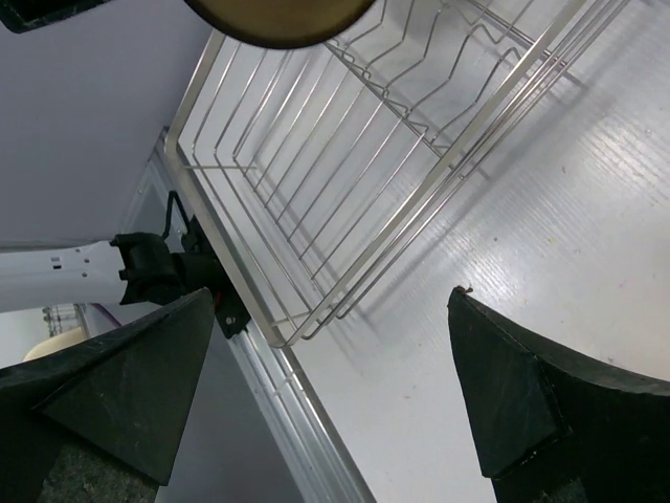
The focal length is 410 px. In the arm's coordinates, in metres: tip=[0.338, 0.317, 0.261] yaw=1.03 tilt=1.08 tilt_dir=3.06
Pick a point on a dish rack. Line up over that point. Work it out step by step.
Dish rack: pixel (317, 156)
Going straight down, the gripper lands at: (533, 281)
Error right in the picture ≈ -0.236 m
Error up in the picture ≈ 0.142 m
Picture right, in the arm's axes = (cos(yaw), sin(yaw)) = (cos(1.03), sin(1.03)) = (0.515, 0.857)
Picture up, in the arm's axes = (-sin(yaw), cos(yaw)) = (-0.857, 0.515)
Move = error right * picture right + error up * picture up = -0.236 * (0.515, 0.857) + 0.142 * (-0.857, 0.515) = (-0.243, -0.129) m
Goal = tip + move = (0.338, 0.317) + (-0.243, -0.129) = (0.095, 0.188) m
Distance to move = sqrt((-0.243)^2 + (-0.129)^2) = 0.275 m
Lined up before moving (within 0.02 m)? 0.275 >= 0.02, so no
